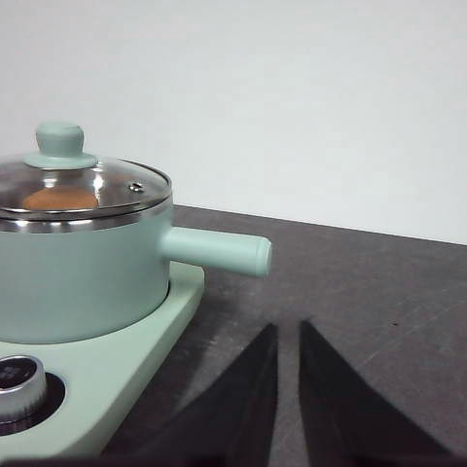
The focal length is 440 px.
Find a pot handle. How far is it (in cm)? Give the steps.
Position in the image: (216, 251)
Opposite edges: (160, 242), (270, 258)
Size in the image = √((270 - 160)² + (258 - 242)²) = 111 px
Actual size ≈ 8.3 cm
Distance from the camera = focal length × actual size / size in the image = 440 × 8.3 / 111 = 32.9 cm
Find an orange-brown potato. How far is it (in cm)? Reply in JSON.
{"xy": [60, 199], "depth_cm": 27.7}
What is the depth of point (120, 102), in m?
0.737
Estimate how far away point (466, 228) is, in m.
0.719
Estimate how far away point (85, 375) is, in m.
0.270
